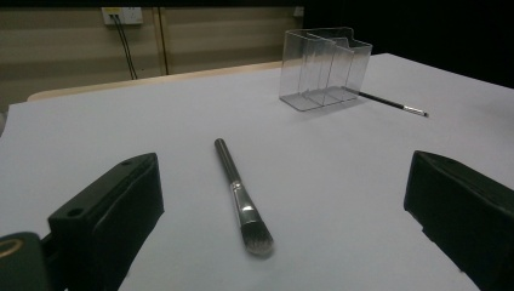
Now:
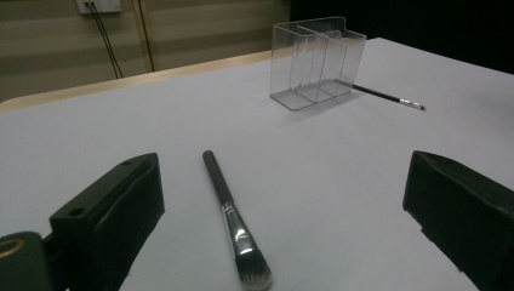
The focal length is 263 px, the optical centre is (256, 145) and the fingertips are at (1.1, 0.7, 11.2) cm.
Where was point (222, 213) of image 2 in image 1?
[230, 193]
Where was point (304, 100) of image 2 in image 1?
[312, 102]
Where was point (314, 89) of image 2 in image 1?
[322, 94]
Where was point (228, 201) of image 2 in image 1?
[236, 181]
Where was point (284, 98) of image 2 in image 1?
[293, 101]
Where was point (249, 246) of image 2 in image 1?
[254, 218]
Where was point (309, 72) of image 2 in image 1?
[317, 79]
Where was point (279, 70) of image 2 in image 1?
[288, 77]
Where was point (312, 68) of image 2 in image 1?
[320, 76]
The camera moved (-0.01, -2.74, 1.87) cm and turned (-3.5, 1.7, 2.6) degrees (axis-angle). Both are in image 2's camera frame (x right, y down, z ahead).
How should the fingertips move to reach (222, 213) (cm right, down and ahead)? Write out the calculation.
Match in image 1: (230, 193)
Lens distortion: small
With the camera's turn undone = (230, 193) rotated by (3.5, -1.7, -2.6) degrees = (224, 178)
Disparity in y = 178 − 213 = -35 px
Pixels from centre = 178 − 145 = 33 px
Depth = (focal length × move down − pixels from centre × move ahead) ÷ disparity = (263 × (-2.74) − 33 × 1.87) ÷ (-35) = (-720.62 − 61.71) ÷ (-35) = -782.33 ÷ (-35) = 22.4 cm
Right of the camera = (x − centre x) × depth ÷ focal length = (222 − 256) × 22.4 ÷ 263 = -2.9 cm
Down from the camera = (y − centre y) × depth ÷ focal length = (213 − 145) × 22.4 ÷ 263 = 5.8 cm
From the fingertips = (right, down, depth) − fingertips = (-2.9, 5.8, 22.4) − (1.1, 0.7, 11.2) = (-4.0, 5.1, 11.2) cm
Between the fingers? no
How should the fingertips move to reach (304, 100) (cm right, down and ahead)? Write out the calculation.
Match in image 1: (312, 102)
Lens distortion: small
With the camera's turn undone = (312, 102) rotated by (3.5, -1.7, -2.6) degrees = (302, 83)
Disparity in y = 83 − 100 = -17 px
Pixels from centre = 83 − 145 = -62 px
Depth = (focal length × move down − pixels from centre × move ahead) ÷ disparity = (263 × (-2.74) − (-62) × 1.87) ÷ (-17) = (-720.62 − (-115.94)) ÷ (-17) = -604.68 ÷ (-17) = 35.6 cm
Right of the camera = (x − centre x) × depth ÷ focal length = (304 − 256) × 35.6 ÷ 263 = 6.5 cm
Down from the camera = (y − centre y) × depth ÷ focal length = (100 − 145) × 35.6 ÷ 263 = -6.1 cm
From the fingertips = (right, down, depth) − fingertips = (6.5, -6.1, 35.6) − (1.1, 0.7, 11.2) = (5.4, -6.8, 24.4) cm
Between the fingers? no
